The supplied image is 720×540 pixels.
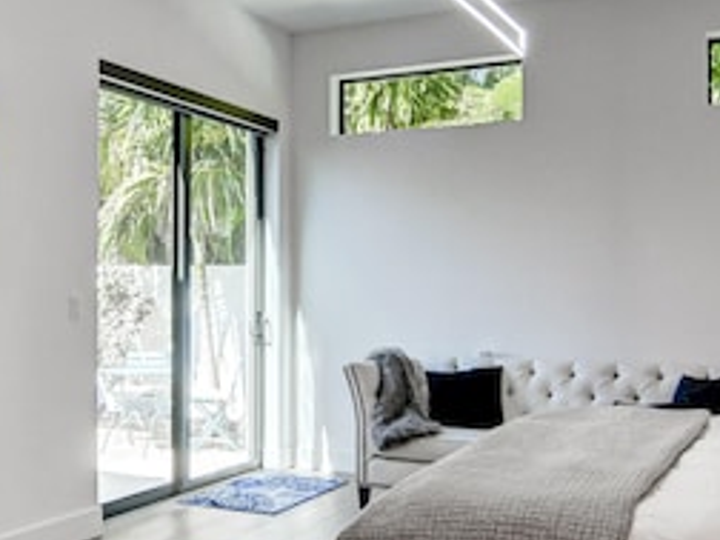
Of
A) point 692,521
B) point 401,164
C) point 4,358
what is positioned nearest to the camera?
point 692,521

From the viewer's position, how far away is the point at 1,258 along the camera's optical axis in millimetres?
3956

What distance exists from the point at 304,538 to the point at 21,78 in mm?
2535

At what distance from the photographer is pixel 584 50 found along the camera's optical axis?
539 centimetres

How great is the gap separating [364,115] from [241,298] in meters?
1.50

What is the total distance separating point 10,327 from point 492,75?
10.8 ft

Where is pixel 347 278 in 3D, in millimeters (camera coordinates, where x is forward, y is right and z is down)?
(6023, -90, 60)

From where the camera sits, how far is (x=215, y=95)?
544 cm

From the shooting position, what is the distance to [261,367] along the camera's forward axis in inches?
240

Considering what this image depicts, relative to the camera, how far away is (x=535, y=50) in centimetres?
551

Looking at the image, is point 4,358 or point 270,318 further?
point 270,318

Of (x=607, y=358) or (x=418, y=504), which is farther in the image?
(x=607, y=358)

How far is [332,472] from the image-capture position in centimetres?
595

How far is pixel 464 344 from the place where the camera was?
564cm

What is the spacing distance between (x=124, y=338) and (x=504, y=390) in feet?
7.13

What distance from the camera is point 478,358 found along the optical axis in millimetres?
5511

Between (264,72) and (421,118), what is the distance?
3.55ft

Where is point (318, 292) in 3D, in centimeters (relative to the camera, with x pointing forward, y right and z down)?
(613, -29, 16)

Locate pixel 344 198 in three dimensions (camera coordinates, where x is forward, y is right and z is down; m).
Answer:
(6.06, -0.11, -0.48)

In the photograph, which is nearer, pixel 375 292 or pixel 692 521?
pixel 692 521

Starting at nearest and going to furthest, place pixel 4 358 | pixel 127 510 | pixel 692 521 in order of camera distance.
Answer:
1. pixel 692 521
2. pixel 4 358
3. pixel 127 510

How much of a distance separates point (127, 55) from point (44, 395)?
1.82 meters

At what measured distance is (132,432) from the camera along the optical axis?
5.04 meters
